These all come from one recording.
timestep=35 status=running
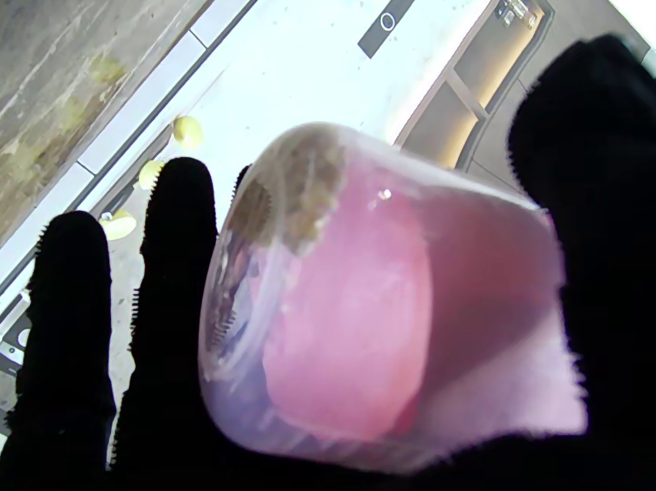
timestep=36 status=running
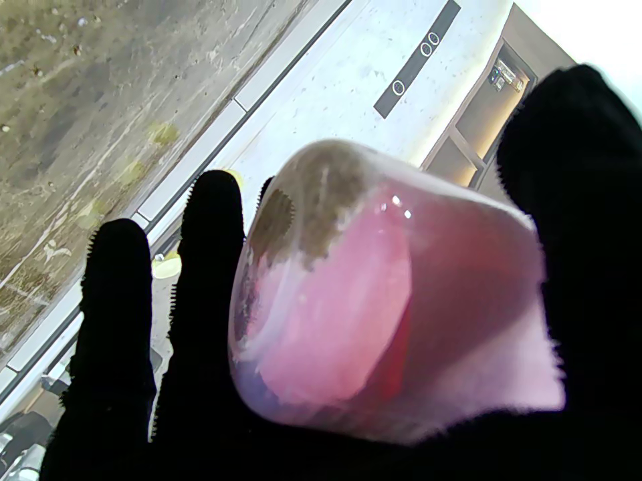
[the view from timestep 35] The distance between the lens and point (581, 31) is ninety-eight centimetres.
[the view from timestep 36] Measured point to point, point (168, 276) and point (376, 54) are fifty-eight centimetres apart.
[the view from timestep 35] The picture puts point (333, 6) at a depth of sixty-six centimetres.
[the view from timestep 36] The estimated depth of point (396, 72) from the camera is seventy-five centimetres.
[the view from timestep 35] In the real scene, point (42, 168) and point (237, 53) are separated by thirty-four centimetres, point to point.
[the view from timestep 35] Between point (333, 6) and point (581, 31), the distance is sixty-four centimetres.
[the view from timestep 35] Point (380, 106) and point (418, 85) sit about nine centimetres from each other.
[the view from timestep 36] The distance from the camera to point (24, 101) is thirteen centimetres.
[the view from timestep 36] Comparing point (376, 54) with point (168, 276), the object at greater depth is point (376, 54).
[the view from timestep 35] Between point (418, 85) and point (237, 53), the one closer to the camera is point (237, 53).
